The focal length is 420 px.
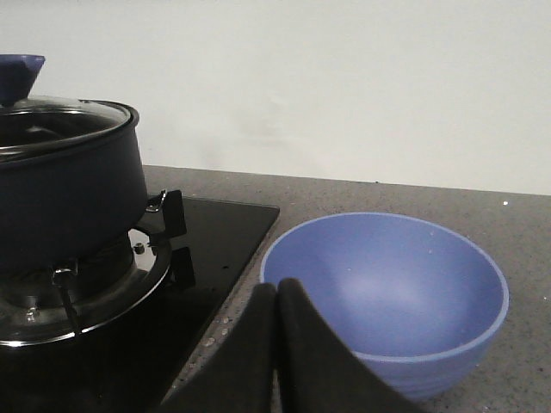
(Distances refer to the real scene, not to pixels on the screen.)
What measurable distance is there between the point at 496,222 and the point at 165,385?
0.36 metres

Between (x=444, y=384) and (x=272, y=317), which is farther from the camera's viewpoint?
(x=444, y=384)

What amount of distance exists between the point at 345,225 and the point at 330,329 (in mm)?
248

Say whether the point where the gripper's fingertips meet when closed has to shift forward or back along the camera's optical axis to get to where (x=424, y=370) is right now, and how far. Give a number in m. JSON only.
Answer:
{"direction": "forward", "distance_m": 0.088}

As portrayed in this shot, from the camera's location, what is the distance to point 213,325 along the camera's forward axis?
1.084 ft

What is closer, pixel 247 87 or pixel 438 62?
pixel 438 62

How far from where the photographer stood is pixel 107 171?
0.979 ft

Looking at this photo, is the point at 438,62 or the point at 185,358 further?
the point at 438,62

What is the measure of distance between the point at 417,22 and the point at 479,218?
0.23 m

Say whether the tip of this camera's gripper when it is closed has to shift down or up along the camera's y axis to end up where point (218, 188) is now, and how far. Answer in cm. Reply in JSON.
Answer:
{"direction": "up", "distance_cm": 4.3}

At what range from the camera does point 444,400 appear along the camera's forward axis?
10.32 inches

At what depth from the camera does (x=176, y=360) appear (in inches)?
11.64

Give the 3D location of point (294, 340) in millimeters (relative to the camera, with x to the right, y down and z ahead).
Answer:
(3, 28, 83)

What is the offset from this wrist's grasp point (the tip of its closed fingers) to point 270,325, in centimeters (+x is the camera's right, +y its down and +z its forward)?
(-0.2, -0.5, -2.9)

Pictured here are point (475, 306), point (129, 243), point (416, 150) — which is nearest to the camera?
point (475, 306)

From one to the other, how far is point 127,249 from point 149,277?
0.111 feet

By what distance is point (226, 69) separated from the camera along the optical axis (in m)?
0.56

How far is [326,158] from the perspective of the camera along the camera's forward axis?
1.899 feet

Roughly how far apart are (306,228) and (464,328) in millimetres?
126

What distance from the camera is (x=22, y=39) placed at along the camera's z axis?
628 millimetres

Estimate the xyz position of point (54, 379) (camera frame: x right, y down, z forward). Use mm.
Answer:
(-149, 121, 283)

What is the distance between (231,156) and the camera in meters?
0.62

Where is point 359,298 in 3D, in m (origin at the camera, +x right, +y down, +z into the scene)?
(0.063, 0.078, 0.328)

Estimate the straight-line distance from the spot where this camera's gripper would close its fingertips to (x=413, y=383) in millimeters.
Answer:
131

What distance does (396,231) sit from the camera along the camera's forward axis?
1.064 feet

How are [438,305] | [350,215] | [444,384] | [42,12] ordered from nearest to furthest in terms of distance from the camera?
1. [444,384]
2. [438,305]
3. [350,215]
4. [42,12]

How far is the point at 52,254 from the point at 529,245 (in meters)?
0.41
